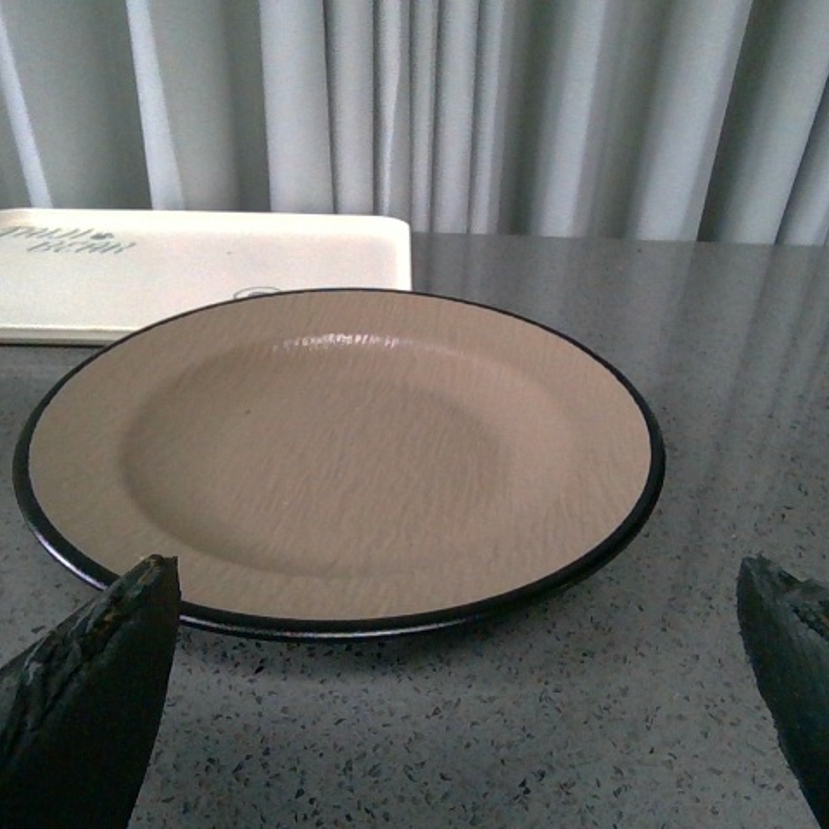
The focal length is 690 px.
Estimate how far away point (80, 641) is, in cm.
7.7
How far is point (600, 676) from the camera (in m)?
0.21
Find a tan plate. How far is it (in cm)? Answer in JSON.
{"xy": [354, 461], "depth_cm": 27.0}
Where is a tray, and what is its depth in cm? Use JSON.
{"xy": [16, 275], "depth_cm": 51.0}
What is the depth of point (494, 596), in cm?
17.1
